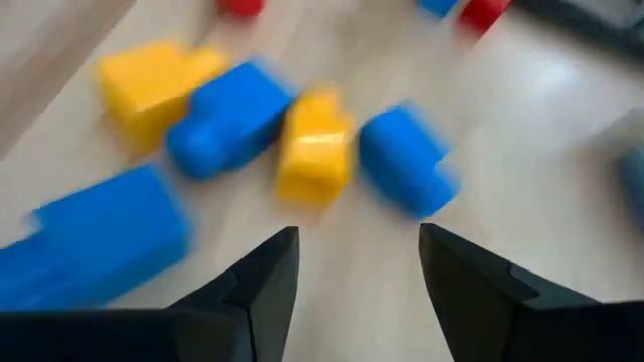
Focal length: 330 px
With respect to the gripper tips, the lateral displacement of the yellow block at 151,75 is 83 mm left.
In the tool frame, the up-or-down offset from the tool line to the small blue brick at 404,149 is 14 mm up.
The forward distance from the fingertips along the tool axis to the small blue brick at 404,149 is 64 mm.
Aligning the TCP with the blue block at 111,237 requires a shift to the left.
With respect to the fingers, the small blue brick at 404,149 is located on the right.
The approach-axis offset between the TCP and the yellow block at 151,75 is 48 mm.
